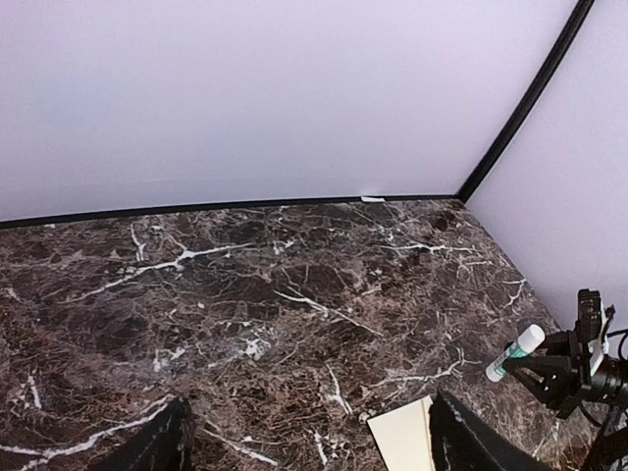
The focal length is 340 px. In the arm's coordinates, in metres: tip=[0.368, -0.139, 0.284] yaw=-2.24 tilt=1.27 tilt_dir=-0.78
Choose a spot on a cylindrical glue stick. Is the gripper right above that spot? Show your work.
Cylindrical glue stick: at (533, 336)
Spot straight below the gripper: below the picture
Error right in the picture ≈ 0.285 m
Error up in the picture ≈ 0.114 m
Picture right, in the arm's axes = (cos(yaw), sin(yaw)) = (cos(-2.24), sin(-2.24)) = (-0.620, -0.784)
Picture up, in the arm's axes = (-sin(yaw), cos(yaw)) = (0.784, -0.620)
Move = error right × picture right + error up × picture up = 0.285 × (-0.620, -0.784) + 0.114 × (0.784, -0.620) = (-0.087, -0.294) m
Target = tip + move = (0.368, -0.139) + (-0.087, -0.294) = (0.281, -0.433) m
Length of the move = √((-0.087)² + (-0.294)²) = 0.307 m
Lined up (within 0.02 m)? 0.307 ≥ 0.02, so no
